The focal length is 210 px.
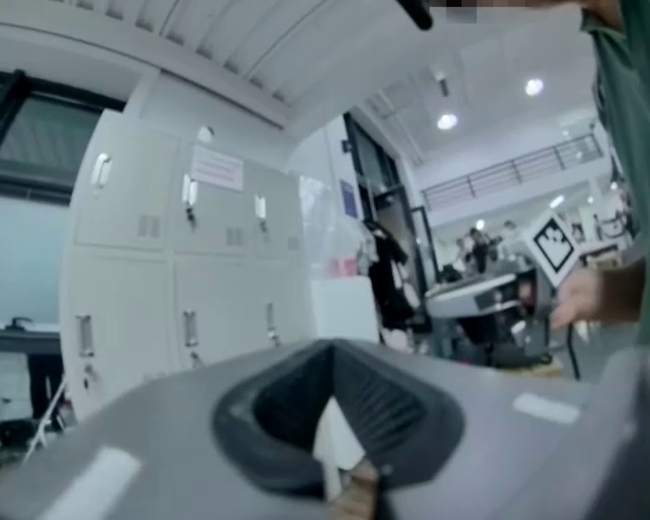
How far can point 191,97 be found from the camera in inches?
40.42

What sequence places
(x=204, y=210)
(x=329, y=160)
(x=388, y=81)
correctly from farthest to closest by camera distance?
1. (x=329, y=160)
2. (x=388, y=81)
3. (x=204, y=210)

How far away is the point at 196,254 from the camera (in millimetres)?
609

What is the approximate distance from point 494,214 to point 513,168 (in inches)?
60.03

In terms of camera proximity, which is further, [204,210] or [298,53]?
[298,53]

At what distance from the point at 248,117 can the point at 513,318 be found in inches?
75.36

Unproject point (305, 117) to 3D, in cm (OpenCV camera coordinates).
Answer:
(-16.9, -119.7, 151.0)

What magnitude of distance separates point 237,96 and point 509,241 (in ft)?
5.992

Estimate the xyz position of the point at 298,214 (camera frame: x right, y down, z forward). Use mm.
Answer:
(-132, -227, 1016)

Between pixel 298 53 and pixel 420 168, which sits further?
pixel 420 168

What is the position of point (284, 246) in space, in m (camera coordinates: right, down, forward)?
(-0.177, -0.060, 0.909)

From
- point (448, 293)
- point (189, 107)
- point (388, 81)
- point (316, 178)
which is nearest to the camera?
point (448, 293)

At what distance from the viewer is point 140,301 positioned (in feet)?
1.516

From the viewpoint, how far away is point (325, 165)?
2.133 meters

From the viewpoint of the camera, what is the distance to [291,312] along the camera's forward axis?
0.866 meters

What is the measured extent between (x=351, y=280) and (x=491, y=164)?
266.53 inches

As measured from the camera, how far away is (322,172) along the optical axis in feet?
6.727

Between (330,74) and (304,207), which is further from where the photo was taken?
(330,74)

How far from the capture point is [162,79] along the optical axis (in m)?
0.852

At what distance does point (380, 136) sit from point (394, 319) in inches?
181.01

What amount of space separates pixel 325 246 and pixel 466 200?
6.315 meters

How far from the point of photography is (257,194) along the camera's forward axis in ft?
2.738

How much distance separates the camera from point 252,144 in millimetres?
1405
